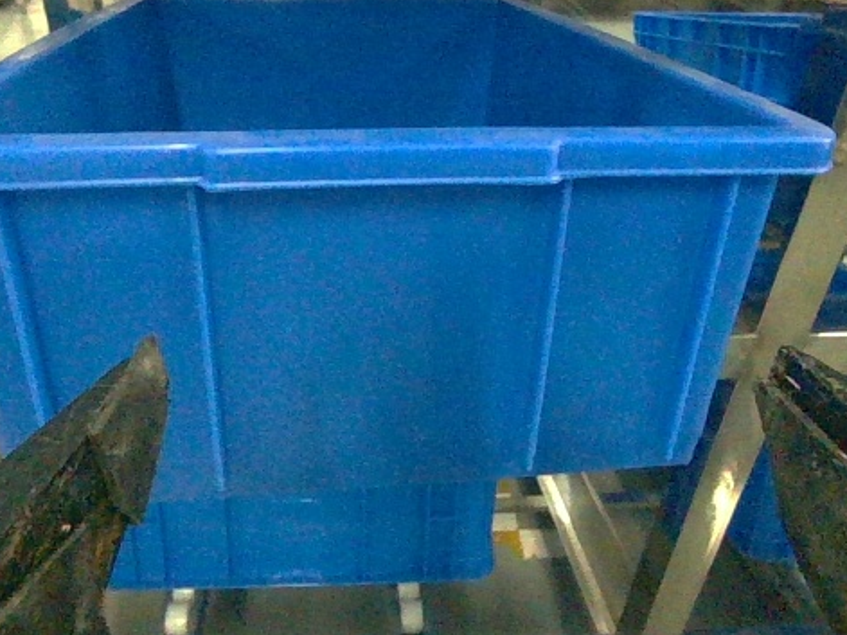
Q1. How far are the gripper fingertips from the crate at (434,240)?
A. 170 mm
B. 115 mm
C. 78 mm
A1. A

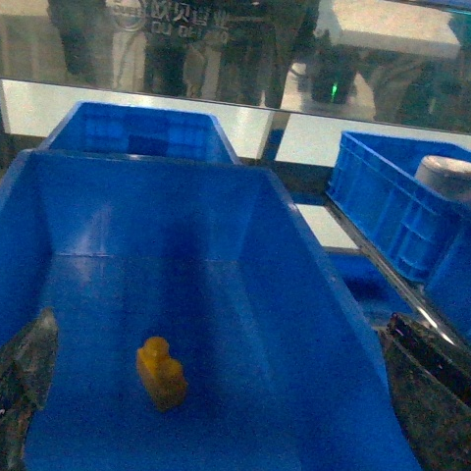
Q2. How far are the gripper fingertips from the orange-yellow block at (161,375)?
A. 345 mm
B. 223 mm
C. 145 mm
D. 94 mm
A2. A

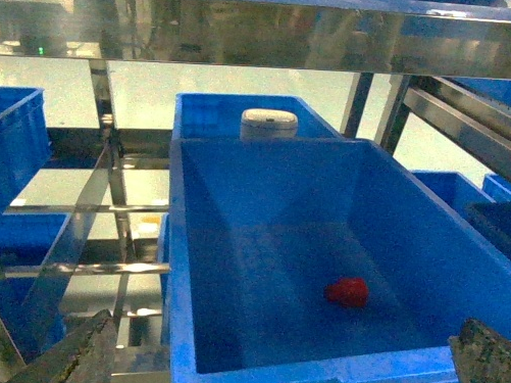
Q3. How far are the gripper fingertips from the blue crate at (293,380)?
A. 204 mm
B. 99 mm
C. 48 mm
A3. A

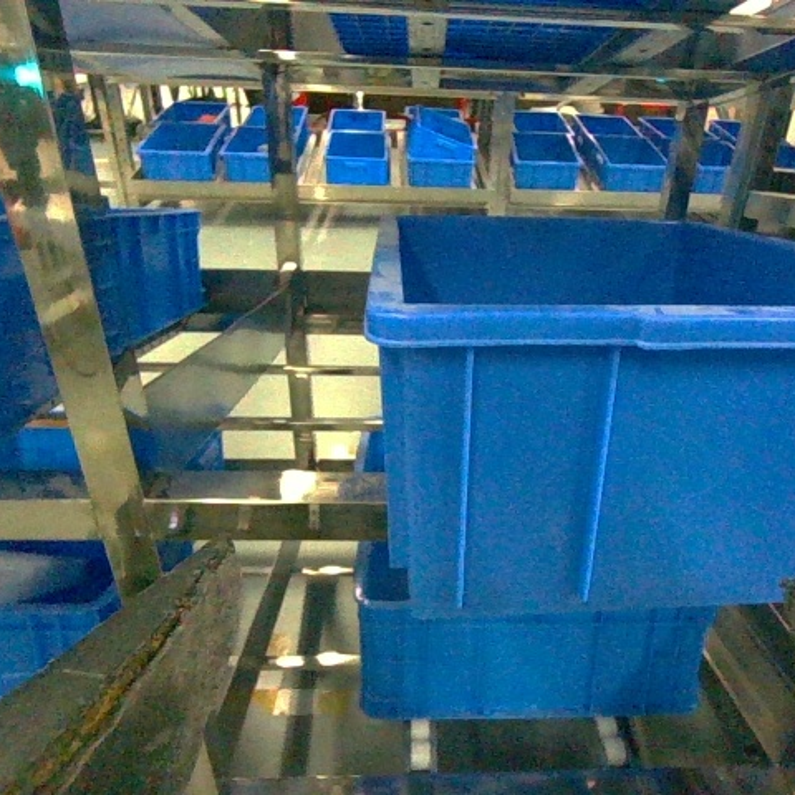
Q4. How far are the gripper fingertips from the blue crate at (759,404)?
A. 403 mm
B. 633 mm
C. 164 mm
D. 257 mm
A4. D

